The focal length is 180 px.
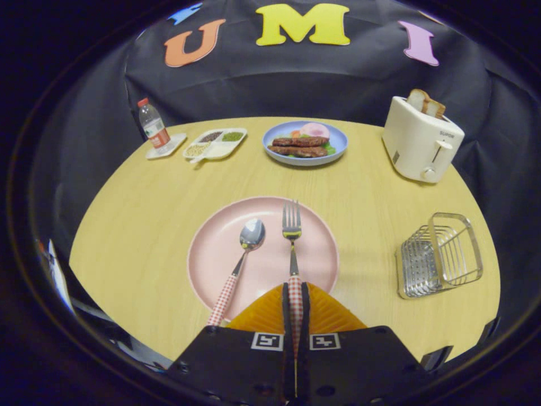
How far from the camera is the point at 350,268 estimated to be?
0.706 ft

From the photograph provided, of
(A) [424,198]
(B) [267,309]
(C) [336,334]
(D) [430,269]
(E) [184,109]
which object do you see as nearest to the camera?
(C) [336,334]

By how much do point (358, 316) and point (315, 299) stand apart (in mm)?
132

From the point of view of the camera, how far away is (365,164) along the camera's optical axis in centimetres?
35.8

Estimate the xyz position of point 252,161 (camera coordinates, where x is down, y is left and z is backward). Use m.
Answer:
(-0.105, 0.041, -0.394)

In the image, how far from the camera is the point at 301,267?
221 mm

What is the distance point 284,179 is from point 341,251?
0.187 metres

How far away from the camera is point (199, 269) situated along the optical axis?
220 millimetres

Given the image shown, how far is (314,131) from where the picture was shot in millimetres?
443

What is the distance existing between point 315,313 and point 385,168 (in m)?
0.389

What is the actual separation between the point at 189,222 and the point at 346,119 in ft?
2.213

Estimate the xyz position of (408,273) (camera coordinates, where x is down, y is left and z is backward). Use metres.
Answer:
(0.109, -0.179, -0.171)

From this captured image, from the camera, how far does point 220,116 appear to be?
0.690 meters

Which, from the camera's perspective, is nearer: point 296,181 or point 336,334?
point 336,334

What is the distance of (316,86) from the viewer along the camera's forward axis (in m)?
0.516

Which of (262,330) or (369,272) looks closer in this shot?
(262,330)

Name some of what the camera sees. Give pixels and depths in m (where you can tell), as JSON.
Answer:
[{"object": "round pink plate", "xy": [215, 248], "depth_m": 0.250}, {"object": "matching checked handle", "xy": [224, 298], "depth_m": 0.177}, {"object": "round light-wood table", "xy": [131, 225]}, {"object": "white divided tray", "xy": [214, 143], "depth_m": 0.436}, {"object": "metal fork", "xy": [292, 248]}, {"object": "plastic bottle", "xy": [153, 125]}]

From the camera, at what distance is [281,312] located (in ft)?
0.299
